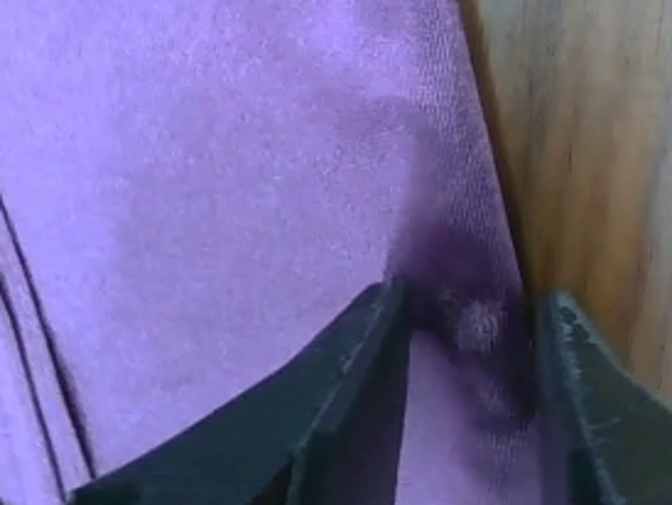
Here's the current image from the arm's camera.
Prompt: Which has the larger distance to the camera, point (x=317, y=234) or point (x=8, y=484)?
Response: point (x=8, y=484)

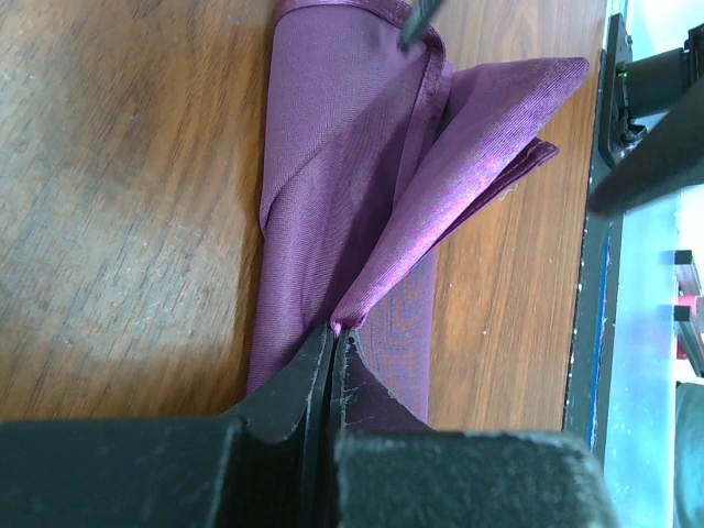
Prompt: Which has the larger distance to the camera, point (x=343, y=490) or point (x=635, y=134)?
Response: point (x=635, y=134)

